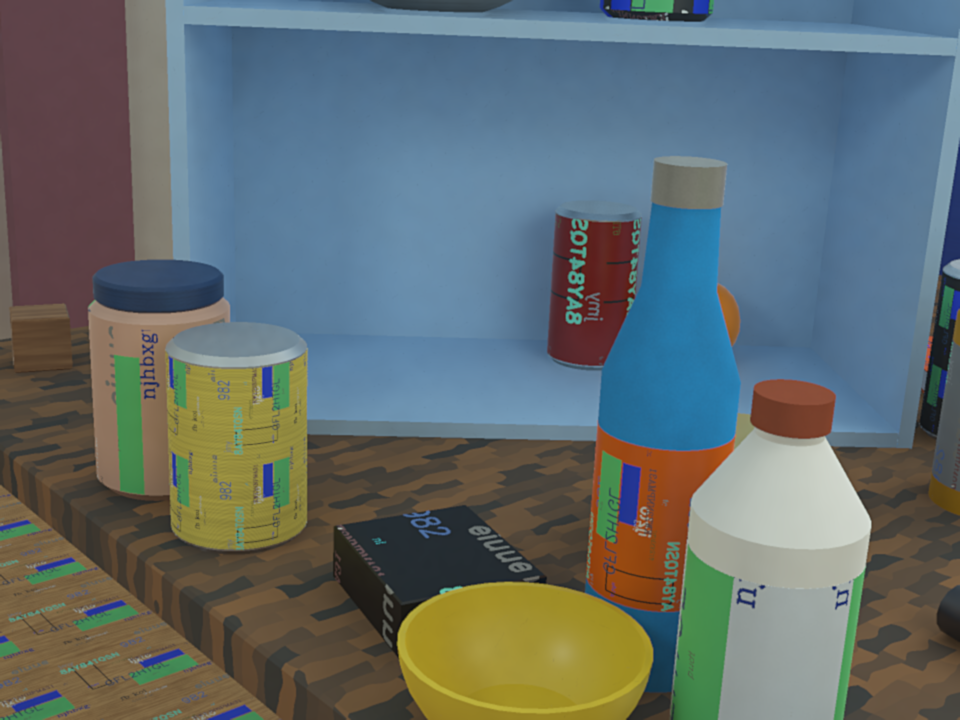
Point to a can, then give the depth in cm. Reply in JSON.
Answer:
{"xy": [591, 280], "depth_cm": 95.0}

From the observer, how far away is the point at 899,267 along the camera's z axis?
2.869 feet

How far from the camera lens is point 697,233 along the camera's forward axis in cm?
51.5

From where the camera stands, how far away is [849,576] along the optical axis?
464 millimetres

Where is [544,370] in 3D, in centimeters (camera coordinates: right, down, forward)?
(5.0, 0.8, 97.0)

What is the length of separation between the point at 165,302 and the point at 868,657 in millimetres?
409

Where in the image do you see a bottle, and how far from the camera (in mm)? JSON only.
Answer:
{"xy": [772, 571], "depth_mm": 456}

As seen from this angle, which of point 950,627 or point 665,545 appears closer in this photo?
point 665,545

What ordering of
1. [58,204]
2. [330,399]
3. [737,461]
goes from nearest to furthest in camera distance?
[737,461]
[330,399]
[58,204]

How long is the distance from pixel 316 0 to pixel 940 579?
609mm

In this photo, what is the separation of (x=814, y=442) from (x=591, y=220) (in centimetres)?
49.3

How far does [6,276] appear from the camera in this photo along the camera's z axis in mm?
2929

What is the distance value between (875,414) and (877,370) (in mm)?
32

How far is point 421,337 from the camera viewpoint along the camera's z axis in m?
1.042

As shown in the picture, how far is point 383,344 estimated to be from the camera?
101.8 cm

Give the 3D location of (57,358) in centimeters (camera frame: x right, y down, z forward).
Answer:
(-31.8, -0.1, 95.1)

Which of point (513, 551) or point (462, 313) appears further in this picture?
point (462, 313)

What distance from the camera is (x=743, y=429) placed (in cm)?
79.0

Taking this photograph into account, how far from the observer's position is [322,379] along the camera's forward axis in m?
0.927
